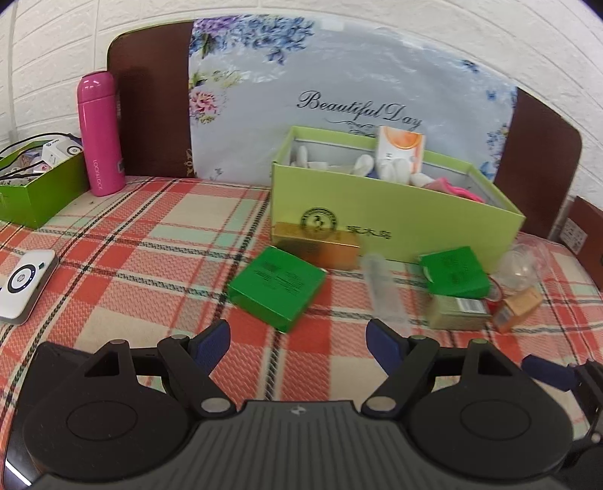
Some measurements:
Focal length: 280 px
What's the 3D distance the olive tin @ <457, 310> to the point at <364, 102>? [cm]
28.1cm

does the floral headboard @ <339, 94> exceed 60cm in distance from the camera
No

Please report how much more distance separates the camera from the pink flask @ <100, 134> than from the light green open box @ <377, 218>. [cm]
4.9cm

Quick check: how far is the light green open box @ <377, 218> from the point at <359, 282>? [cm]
6.2cm

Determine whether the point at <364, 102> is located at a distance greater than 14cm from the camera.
Yes

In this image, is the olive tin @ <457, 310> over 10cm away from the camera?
Yes

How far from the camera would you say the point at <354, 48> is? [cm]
28.2cm

